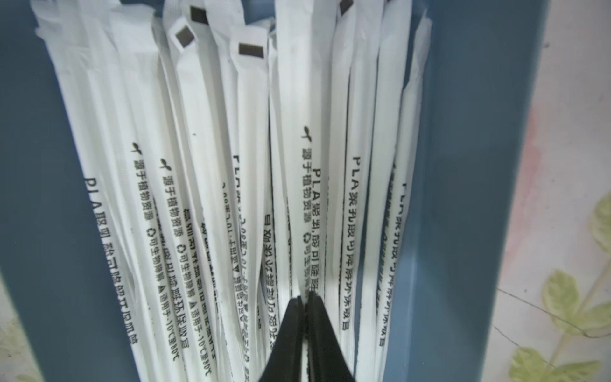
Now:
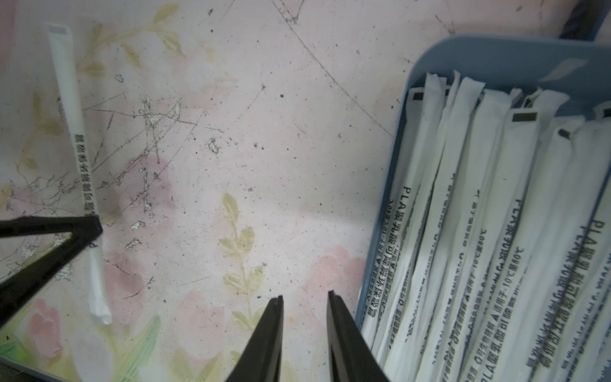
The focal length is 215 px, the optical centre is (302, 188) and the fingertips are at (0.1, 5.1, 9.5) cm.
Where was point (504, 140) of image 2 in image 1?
[178, 79]
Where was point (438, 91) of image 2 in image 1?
[60, 23]
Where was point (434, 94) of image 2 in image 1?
[56, 30]
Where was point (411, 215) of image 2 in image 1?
[111, 214]
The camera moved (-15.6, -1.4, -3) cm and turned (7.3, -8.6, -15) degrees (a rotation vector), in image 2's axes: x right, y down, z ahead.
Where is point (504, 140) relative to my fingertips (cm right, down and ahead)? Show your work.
Match in image 1: (178, 79)
Lens distortion: small
Corrected for the turn = (178, 79) rotated by (-7.3, 8.6, 15) degrees = (248, 96)
Shift in x = 248 − 504 = -256 px
Pixels from centre = 248 − 302 = -54 px
Depth = (focal length × move right − pixels from centre × move ahead) ÷ shift = (215 × (-15.6) − (-54) × (-3)) ÷ (-256) = (-3354 − 162) ÷ (-256) = -3516 ÷ (-256) = 13.7 cm
Right of the camera ≈ 12.9 cm
Down from the camera ≈ -2.9 cm
Offset = (right, down, depth) − fingertips = (12.9, -2.9, 13.7) − (0.1, 5.1, 9.5) = (12.8, -8.0, 4.2) cm
If I closed now, would that point be between the fingertips? no
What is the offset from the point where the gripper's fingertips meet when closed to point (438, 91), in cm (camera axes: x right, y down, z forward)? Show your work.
Match in image 1: (60, 23)
Lens distortion: small
Corrected for the turn = (60, 23) rotated by (-7.3, 8.6, 15) degrees = (174, 38)
Shift in x = 174 − 438 = -264 px
Pixels from centre = 174 − 302 = -128 px
Depth = (focal length × move right − pixels from centre × move ahead) ÷ shift = (215 × (-15.6) − (-128) × (-3)) ÷ (-264) = (-3354 − 384) ÷ (-264) = -3738 ÷ (-264) = 14.2 cm
Right of the camera ≈ 9.1 cm
Down from the camera ≈ -6.0 cm
Offset = (right, down, depth) − fingertips = (9.1, -6.0, 14.2) − (0.1, 5.1, 9.5) = (9.0, -11.1, 4.7) cm
If I closed now, would that point be between the fingertips? no
